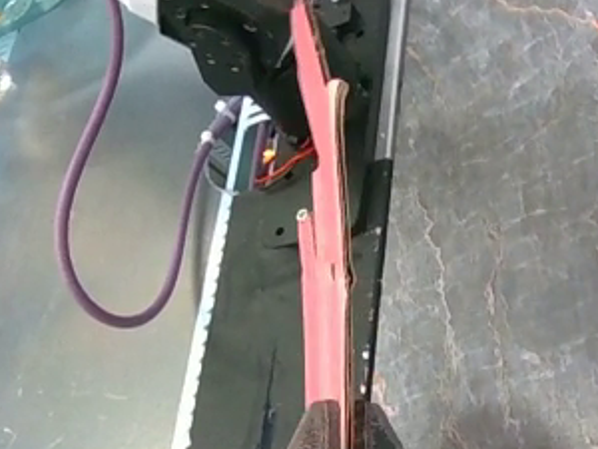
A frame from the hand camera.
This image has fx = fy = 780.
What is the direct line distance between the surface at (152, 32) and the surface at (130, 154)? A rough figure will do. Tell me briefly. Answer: roughly 13 centimeters
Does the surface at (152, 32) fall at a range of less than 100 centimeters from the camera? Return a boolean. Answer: True
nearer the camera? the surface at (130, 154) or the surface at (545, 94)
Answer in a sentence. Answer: That would be the surface at (545, 94).
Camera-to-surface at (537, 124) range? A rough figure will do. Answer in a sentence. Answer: Its depth is about 42 centimeters.
